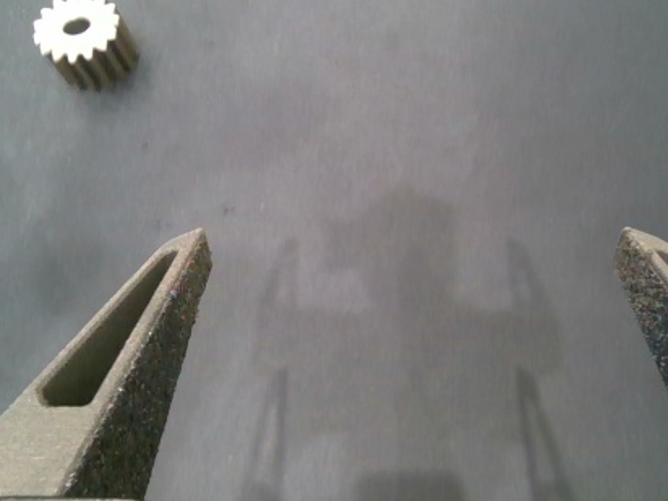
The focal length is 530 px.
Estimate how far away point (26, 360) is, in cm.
22.8
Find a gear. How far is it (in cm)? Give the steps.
Pixel: (81, 34)
Opposite edges: (54, 65), (119, 17)
Size in pixels = √((119 − 54)² + (65 − 17)²) = 81 px
Physical size ≈ 4.0 cm
Depth = focal length × physical size ÷ size in pixels = 530 × 4.0 ÷ 81 = 26.2 cm
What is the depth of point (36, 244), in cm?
24.8
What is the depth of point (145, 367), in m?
0.088
